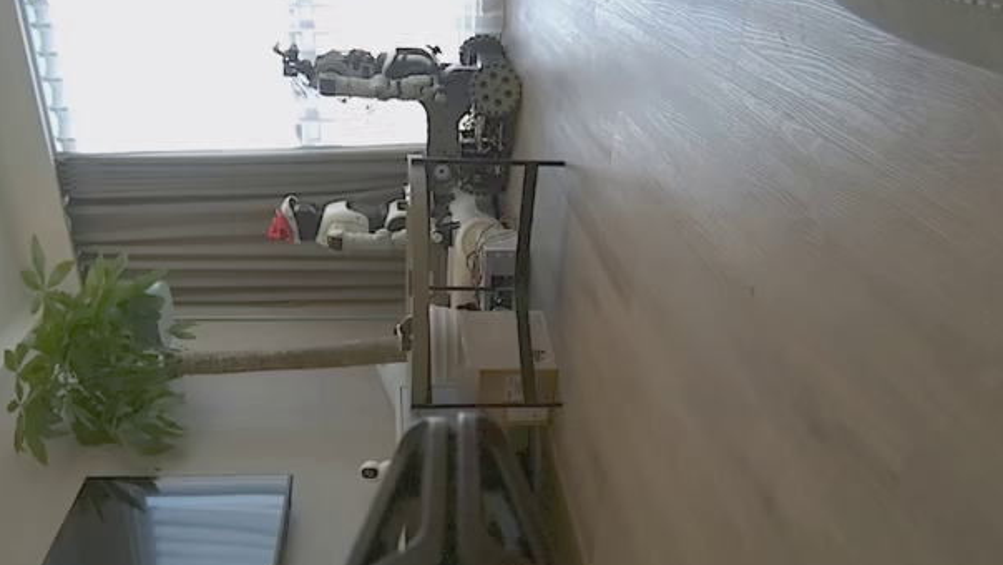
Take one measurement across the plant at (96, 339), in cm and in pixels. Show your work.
Physical span ≈ 87.5 cm
Edges: (88, 444), (104, 256)
Span in pixels = sqrt((104 - 88)^2 + (444 - 256)^2) = 189 px
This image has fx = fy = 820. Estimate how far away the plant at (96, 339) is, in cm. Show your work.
Depth = focal length * physical span / span in pixels = 820 * 87.5 / 189 = 379.6 cm
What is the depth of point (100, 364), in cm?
374.9
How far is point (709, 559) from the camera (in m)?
1.348
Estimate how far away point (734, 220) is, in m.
1.225
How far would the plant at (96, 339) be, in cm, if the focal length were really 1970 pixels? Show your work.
Depth = focal length * physical span / span in pixels = 1970 * 87.5 / 189 = 912.0 cm
